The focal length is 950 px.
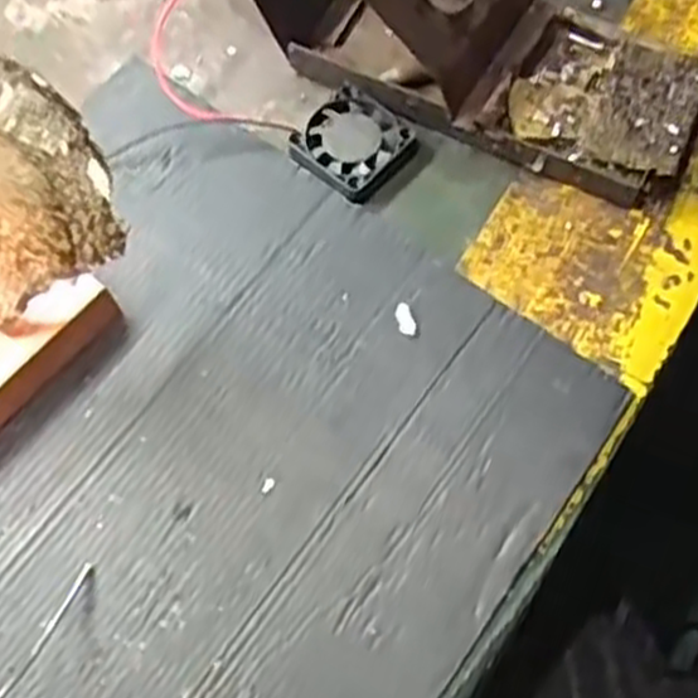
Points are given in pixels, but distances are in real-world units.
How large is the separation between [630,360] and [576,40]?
146 millimetres

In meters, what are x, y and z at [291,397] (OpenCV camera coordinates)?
(-0.021, 0.018, 0.361)

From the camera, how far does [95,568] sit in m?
0.342

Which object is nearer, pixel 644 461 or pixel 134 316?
pixel 134 316

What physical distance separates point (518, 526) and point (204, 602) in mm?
113

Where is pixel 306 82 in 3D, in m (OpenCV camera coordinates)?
(-0.018, -0.117, 0.420)

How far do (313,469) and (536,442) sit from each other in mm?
83

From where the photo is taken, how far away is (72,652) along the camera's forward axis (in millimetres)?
331

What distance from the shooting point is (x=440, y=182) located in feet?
1.304

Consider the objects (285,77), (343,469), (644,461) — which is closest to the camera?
(343,469)

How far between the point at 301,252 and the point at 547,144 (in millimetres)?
109

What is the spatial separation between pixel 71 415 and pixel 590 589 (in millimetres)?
888

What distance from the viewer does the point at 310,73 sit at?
41.7 cm

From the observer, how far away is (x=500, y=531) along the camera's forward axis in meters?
0.335

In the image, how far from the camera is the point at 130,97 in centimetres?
42.5

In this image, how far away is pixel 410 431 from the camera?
350mm

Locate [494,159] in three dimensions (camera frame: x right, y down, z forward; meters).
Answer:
(0.062, -0.080, 0.399)

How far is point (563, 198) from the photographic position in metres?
0.389

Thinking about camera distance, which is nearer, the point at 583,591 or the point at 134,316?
the point at 134,316

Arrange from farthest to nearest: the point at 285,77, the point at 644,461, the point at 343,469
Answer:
1. the point at 644,461
2. the point at 285,77
3. the point at 343,469

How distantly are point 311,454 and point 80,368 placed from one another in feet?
0.314

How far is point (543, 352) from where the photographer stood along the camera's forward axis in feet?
1.185
